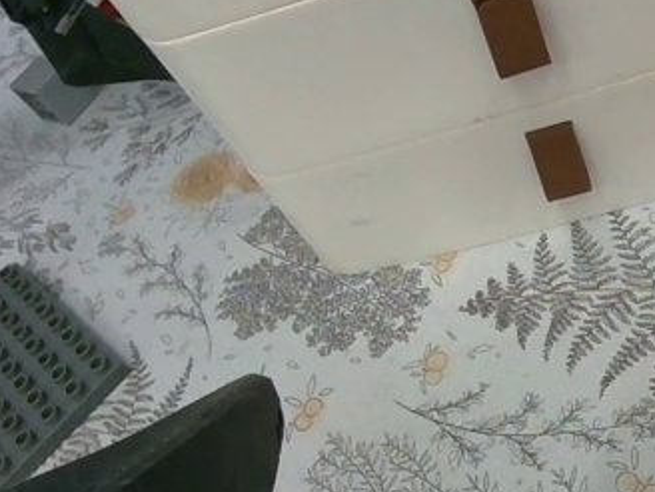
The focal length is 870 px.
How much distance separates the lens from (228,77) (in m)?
0.344

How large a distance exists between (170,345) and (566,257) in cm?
20.7

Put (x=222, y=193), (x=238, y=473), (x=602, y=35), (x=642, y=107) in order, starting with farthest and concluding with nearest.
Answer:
(x=222, y=193), (x=642, y=107), (x=602, y=35), (x=238, y=473)

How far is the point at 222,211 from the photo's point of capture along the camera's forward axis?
51.2 centimetres

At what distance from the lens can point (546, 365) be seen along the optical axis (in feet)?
1.172

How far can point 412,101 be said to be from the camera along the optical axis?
0.344 metres

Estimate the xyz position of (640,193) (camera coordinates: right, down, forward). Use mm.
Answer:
(141, -25, 375)

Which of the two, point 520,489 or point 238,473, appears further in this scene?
point 520,489

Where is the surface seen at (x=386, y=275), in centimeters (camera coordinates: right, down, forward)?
(3.0, 1.4, 42.9)

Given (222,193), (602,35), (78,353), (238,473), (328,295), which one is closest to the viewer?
(238,473)

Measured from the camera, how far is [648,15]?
0.304 metres

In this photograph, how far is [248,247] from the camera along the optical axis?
485mm

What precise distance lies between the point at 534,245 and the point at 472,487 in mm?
120

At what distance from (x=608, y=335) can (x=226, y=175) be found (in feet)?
0.858

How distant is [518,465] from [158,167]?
31.6cm

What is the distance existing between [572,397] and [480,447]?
4.3 cm

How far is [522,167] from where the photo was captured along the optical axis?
0.367 meters

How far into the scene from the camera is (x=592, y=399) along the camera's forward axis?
33.8cm

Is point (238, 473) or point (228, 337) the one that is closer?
point (238, 473)

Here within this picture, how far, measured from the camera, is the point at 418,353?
1.286 ft

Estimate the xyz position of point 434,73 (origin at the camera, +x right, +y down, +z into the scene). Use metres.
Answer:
(0.041, -0.066, 0.331)

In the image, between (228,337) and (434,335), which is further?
(228,337)

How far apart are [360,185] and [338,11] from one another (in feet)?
0.299
